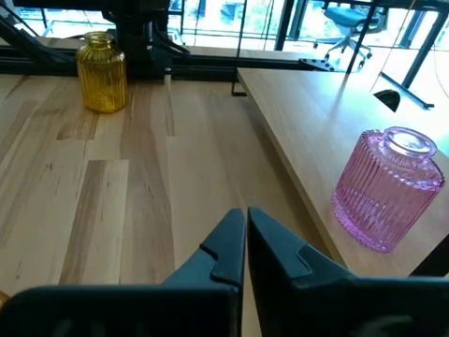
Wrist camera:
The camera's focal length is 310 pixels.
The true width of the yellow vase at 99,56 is 0.058 m.
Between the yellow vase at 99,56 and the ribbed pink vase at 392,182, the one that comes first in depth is the ribbed pink vase.
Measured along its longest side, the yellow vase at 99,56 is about 0.100 m.
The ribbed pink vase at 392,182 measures 0.062 m across.
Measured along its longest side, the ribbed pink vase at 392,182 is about 0.087 m.
